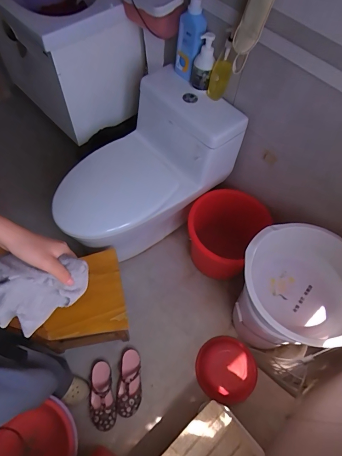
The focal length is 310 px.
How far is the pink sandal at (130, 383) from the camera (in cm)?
123.5
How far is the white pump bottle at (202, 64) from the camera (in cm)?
110.3
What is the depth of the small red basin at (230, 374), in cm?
126.3
